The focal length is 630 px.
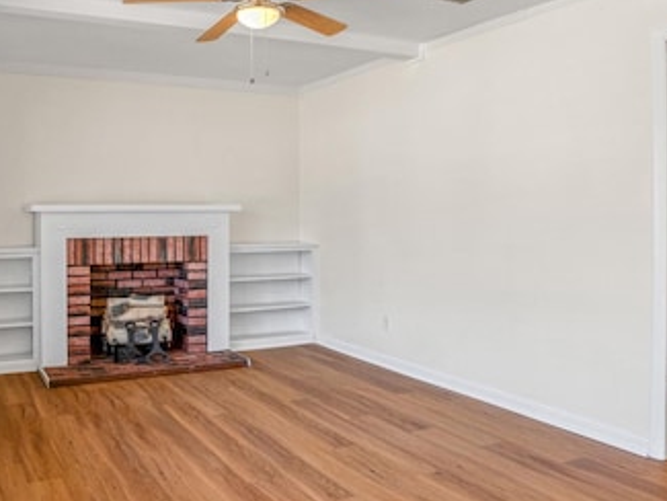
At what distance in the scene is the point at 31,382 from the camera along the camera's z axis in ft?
14.8

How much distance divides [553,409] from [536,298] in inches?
26.1

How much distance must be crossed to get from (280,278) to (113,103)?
225 centimetres

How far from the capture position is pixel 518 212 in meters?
4.35

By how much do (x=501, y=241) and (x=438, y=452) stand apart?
153 cm

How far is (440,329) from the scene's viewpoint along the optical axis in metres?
4.93

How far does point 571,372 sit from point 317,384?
1.68m

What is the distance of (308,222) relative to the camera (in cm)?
631

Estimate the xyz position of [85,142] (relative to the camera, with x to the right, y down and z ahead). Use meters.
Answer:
(-2.17, -0.95, 5.20)

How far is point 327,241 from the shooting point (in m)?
6.05

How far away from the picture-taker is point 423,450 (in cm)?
363

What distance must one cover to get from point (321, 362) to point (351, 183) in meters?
1.58

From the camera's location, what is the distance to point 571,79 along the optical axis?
3991mm

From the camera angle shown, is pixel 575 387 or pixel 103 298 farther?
pixel 103 298

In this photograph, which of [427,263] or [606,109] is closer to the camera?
[606,109]

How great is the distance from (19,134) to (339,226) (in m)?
2.94

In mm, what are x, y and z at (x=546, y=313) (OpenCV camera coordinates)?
(1251, 369, 4215)

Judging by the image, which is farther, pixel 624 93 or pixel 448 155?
pixel 448 155

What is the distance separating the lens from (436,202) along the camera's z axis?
193 inches

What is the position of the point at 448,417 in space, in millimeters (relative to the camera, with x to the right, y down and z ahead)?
(673, 1030, 4207)

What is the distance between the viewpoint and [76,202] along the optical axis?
519 cm
